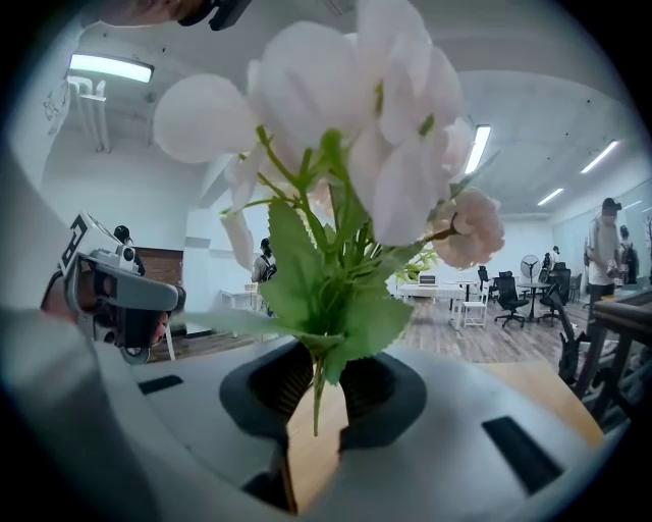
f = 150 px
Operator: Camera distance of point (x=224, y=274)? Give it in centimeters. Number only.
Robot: 250.7
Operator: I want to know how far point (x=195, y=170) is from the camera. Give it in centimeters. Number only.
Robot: 189.6
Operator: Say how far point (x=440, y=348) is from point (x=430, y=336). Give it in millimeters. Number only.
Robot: 400
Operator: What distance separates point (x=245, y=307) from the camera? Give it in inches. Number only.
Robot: 105.5
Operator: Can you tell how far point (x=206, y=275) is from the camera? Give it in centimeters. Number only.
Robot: 220.5
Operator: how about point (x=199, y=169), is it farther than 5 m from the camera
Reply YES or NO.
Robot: NO
